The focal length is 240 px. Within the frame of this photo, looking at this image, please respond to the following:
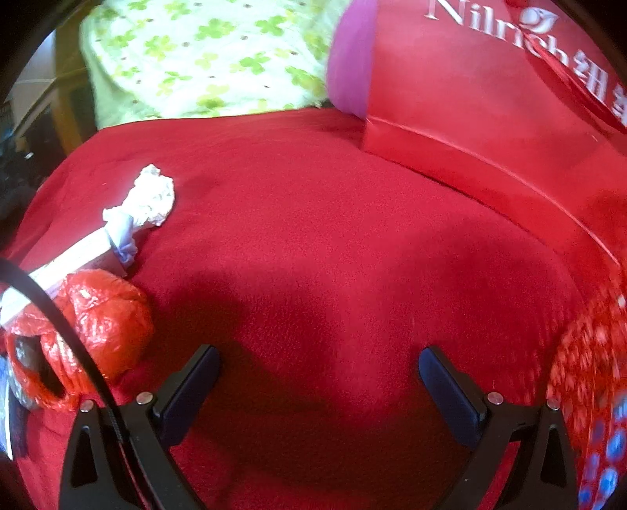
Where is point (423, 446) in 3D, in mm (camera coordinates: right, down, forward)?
(46, 73, 77)

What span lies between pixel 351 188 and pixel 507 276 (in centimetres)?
14.1

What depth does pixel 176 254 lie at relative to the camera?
15.3 cm

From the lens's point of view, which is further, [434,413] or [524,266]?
[524,266]

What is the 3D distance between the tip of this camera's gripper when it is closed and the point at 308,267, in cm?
4.4

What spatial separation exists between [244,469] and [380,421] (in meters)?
0.06

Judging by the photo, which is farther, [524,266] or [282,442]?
[524,266]

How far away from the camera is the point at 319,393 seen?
9.6 cm

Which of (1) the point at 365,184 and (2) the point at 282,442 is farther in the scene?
(1) the point at 365,184

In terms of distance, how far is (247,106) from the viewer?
20.35 inches

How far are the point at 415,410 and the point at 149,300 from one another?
0.16 metres

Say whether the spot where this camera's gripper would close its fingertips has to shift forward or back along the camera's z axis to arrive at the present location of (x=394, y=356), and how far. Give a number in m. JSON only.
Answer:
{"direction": "back", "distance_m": 0.023}

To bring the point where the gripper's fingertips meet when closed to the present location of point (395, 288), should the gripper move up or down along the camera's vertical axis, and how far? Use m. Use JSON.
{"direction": "up", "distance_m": 0.030}

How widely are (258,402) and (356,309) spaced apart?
0.07 metres

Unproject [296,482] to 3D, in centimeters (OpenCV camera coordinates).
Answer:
(-0.9, 8.3, 7.0)

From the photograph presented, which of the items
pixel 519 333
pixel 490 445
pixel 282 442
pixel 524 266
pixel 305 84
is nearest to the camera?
pixel 490 445

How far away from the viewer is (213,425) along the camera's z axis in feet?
0.28

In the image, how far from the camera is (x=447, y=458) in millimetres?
71

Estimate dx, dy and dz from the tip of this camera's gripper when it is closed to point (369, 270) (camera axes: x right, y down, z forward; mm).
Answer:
(29, -40, 9)

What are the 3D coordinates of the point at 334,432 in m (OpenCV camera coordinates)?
(0.007, 0.065, 0.085)

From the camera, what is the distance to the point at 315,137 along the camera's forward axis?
26.8cm

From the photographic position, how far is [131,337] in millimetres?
81

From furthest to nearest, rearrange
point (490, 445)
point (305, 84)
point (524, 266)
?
1. point (305, 84)
2. point (524, 266)
3. point (490, 445)

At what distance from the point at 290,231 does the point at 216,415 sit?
0.12 metres

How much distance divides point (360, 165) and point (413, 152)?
2.07 inches

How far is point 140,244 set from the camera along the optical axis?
0.16 meters

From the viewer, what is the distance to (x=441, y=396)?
0.263 ft
